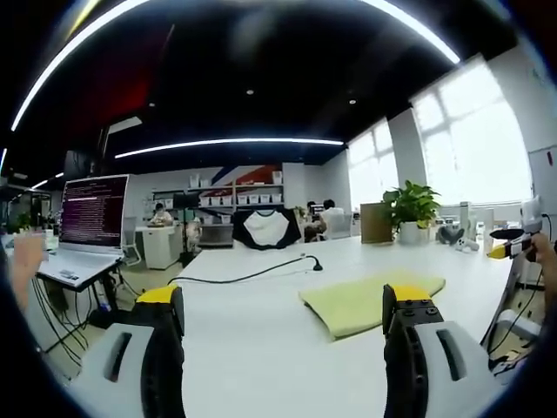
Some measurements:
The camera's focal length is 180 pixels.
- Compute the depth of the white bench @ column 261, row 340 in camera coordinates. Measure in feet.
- 0.8 ft
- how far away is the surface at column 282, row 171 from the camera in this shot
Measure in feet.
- 17.9 ft
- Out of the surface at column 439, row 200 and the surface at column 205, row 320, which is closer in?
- The surface at column 205, row 320
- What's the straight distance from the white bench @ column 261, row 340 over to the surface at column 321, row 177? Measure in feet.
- 18.8 ft
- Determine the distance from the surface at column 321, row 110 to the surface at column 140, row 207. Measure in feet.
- 18.7 ft
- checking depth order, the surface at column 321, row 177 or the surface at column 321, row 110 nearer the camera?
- The surface at column 321, row 110
